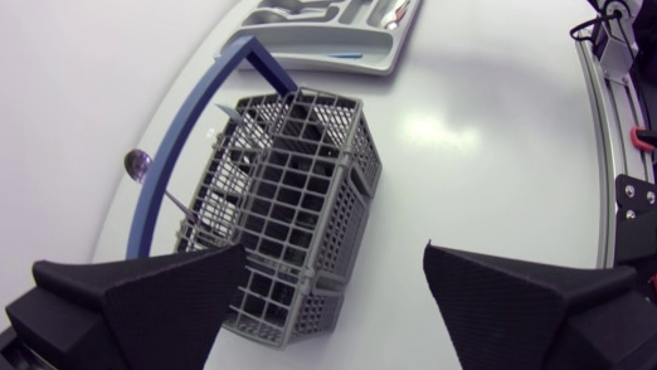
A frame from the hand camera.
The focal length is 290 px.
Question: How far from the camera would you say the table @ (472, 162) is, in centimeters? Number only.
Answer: 30.5

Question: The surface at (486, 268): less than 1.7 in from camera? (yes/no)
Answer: no

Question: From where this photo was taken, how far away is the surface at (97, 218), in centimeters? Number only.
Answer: 51.3

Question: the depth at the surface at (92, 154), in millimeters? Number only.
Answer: 480

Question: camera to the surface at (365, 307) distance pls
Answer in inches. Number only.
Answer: 11.2

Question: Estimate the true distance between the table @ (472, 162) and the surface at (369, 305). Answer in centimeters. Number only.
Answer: 20.0

